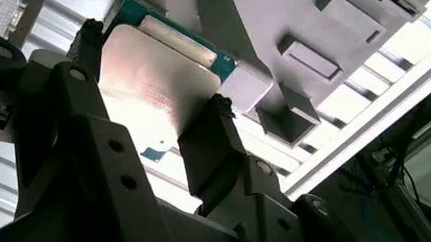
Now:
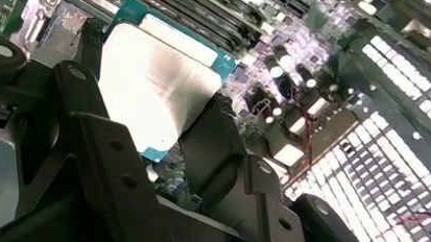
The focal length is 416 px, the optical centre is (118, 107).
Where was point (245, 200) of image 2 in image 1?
on the gripper
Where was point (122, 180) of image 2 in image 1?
on the gripper
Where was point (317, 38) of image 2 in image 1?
out of view
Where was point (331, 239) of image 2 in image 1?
on the gripper
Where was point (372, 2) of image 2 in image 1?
out of view
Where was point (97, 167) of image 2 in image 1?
on the gripper
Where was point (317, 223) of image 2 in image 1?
on the gripper
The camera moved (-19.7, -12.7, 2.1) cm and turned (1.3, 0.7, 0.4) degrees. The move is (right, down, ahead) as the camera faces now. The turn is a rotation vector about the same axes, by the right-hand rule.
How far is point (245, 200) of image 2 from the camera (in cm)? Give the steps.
In image 1: it moves with the camera, so can't triangulate
Estimated depth ≈ 10.3 cm
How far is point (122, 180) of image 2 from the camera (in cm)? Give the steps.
In image 1: it moves with the camera, so can't triangulate
Estimated depth ≈ 7.8 cm
